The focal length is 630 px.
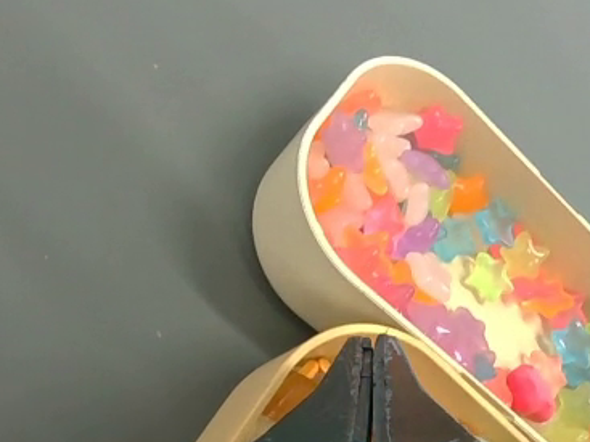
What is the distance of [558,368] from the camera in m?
0.251

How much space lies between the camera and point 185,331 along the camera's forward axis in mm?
197

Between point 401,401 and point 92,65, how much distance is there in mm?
165

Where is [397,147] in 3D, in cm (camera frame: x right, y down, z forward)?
(3.8, -2.7, 23.0)

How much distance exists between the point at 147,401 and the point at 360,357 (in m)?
0.084

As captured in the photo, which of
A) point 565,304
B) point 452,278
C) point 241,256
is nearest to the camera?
point 241,256

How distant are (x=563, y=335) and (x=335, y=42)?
162 millimetres

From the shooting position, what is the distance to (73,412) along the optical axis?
6.80 inches

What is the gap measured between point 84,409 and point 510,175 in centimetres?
18.2

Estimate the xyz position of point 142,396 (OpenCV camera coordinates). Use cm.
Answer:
(-4.4, 5.1, 18.3)

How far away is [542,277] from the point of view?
264 millimetres

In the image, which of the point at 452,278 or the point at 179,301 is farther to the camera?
the point at 452,278

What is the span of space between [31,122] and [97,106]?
0.83 inches

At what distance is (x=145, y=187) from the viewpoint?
20.9 centimetres

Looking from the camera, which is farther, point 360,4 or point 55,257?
point 360,4

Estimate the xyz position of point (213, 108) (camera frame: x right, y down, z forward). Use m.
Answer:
(-0.029, -0.040, 0.234)

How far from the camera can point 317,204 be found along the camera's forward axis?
20.6 centimetres

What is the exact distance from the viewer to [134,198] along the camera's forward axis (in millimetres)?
206

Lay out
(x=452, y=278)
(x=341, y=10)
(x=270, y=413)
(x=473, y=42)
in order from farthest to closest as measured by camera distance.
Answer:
(x=473, y=42) > (x=341, y=10) > (x=452, y=278) > (x=270, y=413)

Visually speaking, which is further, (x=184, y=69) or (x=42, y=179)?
(x=184, y=69)

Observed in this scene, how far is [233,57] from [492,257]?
13.1 centimetres

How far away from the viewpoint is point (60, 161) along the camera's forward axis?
199 millimetres

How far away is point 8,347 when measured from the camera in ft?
0.564
